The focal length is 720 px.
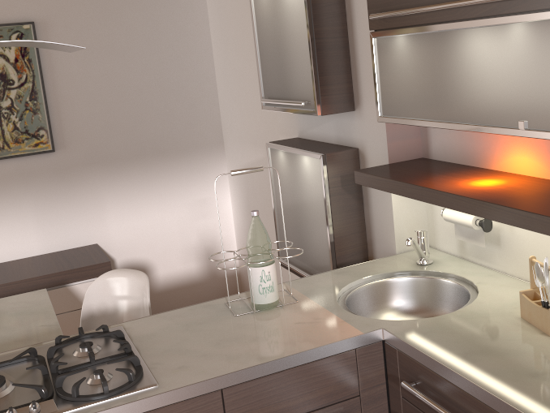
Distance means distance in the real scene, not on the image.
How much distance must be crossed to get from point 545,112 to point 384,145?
3.45 feet

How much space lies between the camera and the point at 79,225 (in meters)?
4.69

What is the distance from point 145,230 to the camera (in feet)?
16.0

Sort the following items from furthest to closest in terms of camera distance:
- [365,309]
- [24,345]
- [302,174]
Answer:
[302,174] > [24,345] > [365,309]

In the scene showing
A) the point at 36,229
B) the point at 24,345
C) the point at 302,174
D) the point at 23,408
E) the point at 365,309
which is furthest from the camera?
the point at 36,229

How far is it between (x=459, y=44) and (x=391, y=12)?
0.29 m

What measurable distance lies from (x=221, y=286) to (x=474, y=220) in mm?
3012

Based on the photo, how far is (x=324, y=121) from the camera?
3.11 meters

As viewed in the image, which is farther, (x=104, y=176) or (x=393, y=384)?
(x=104, y=176)

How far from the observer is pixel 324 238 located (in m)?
2.94

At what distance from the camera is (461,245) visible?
260 cm

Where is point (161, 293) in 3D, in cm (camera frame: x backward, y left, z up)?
(-498, 77, -59)

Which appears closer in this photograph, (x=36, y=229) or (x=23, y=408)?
(x=23, y=408)

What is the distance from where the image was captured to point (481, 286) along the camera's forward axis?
7.56ft

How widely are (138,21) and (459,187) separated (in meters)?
3.08

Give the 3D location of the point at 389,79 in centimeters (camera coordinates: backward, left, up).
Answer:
(-226, -36, 40)

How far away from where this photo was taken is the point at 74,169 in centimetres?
462

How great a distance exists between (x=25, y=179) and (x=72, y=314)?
0.92 meters

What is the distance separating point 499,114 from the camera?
70.9 inches

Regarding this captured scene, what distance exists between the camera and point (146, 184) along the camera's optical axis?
15.8 feet

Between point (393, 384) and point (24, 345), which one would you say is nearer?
point (393, 384)

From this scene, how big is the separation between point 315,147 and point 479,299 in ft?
3.55

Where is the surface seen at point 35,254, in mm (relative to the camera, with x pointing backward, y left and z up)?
(-4620, 1503, -297)
